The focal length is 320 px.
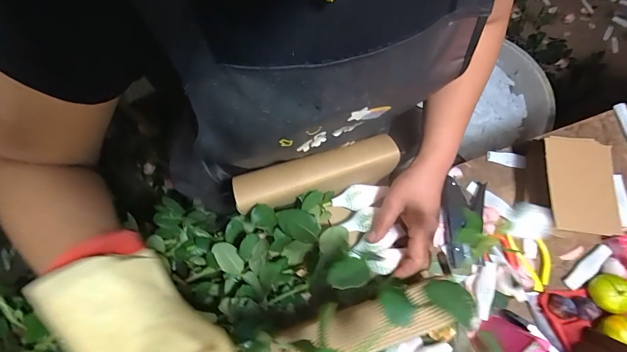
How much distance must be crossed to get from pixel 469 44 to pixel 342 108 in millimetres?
136

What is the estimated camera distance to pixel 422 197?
0.404 metres

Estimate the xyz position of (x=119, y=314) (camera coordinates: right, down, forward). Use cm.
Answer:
(-12.6, 9.0, 21.0)

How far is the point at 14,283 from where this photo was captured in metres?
1.357

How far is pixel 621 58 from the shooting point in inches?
67.38

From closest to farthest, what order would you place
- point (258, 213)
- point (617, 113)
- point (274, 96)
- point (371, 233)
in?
point (274, 96) < point (258, 213) < point (371, 233) < point (617, 113)

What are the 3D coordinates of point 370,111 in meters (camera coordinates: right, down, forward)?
(0.059, -0.067, 0.332)

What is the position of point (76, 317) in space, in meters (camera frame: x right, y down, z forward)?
(-0.148, 0.088, 0.202)

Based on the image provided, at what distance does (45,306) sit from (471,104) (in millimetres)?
477

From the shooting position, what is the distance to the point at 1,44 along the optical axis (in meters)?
0.236

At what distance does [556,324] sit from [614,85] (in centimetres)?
176.4

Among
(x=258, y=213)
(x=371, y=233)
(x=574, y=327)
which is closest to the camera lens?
(x=258, y=213)

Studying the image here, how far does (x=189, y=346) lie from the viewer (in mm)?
203

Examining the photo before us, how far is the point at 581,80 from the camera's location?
1.624m

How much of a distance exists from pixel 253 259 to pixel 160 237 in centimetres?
15.7

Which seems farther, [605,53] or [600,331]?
[605,53]

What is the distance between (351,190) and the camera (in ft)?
1.492

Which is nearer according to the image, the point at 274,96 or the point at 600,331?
the point at 274,96

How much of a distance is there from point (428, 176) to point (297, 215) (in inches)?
6.83

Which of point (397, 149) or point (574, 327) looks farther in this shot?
point (574, 327)

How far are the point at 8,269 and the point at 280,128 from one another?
1.663 m

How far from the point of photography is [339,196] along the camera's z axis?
1.492 feet

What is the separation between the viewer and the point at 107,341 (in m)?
0.199
